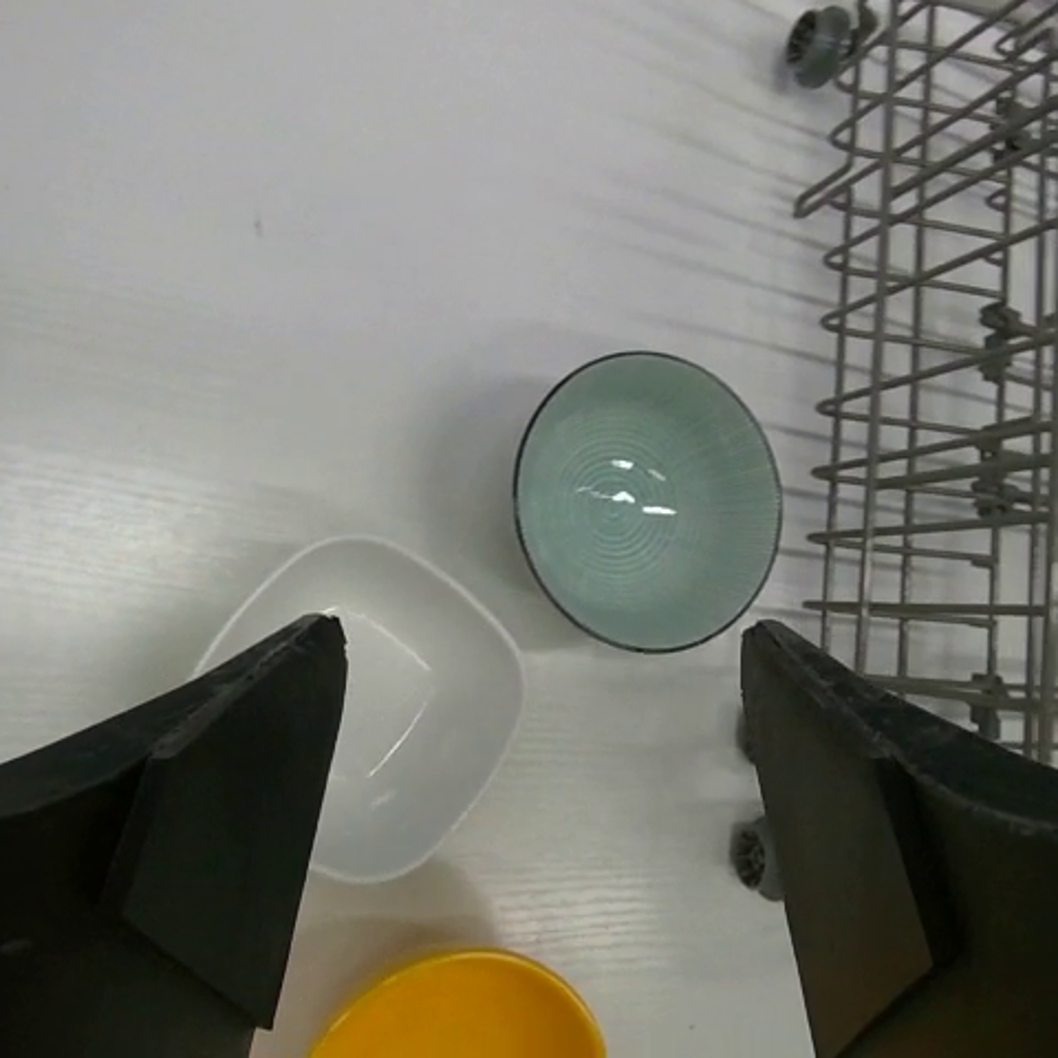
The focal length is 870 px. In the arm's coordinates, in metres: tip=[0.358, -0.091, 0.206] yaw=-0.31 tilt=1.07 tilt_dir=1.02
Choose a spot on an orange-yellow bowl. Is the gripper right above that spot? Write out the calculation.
Orange-yellow bowl: pixel (452, 1003)
Spot straight below the gripper: (361, 647)
Offset right in the picture ≈ 0.032 m
Offset up in the picture ≈ -0.126 m
Picture right, in the arm's axes = (cos(yaw), sin(yaw)) = (cos(-0.31), sin(-0.31)) = (0.952, -0.305)
Picture up, in the arm's axes = (-sin(yaw), cos(yaw)) = (0.305, 0.952)
Move = offset right × picture right + offset up × picture up = 0.032 × (0.952, -0.305) + (-0.126) × (0.305, 0.952) = (-0.008, -0.130) m
Target = tip + move = (0.358, -0.091) + (-0.008, -0.130) = (0.350, -0.221) m
Length of the move = √((-0.008)² + (-0.130)²) = 0.130 m
Lined up (within 0.02 m)? 0.130 ≥ 0.02, so no
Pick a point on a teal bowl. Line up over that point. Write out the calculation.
Teal bowl: pixel (649, 497)
Spot straight below the gripper: (361, 647)
Offset right in the picture ≈ 0.114 m
Offset up in the picture ≈ 0.062 m
Picture right, in the arm's axes = (cos(yaw), sin(yaw)) = (cos(-0.31), sin(-0.31)) = (0.952, -0.305)
Picture up, in the arm's axes = (-sin(yaw), cos(yaw)) = (0.305, 0.952)
Move = offset right × picture right + offset up × picture up = 0.114 × (0.952, -0.305) + 0.062 × (0.305, 0.952) = (0.127, 0.024) m
Target = tip + move = (0.358, -0.091) + (0.127, 0.024) = (0.485, -0.067) m
Length of the move = √(0.127² + 0.024²) = 0.129 m
Lined up already (within 0.02 m)? 0.129 ≥ 0.02, so no
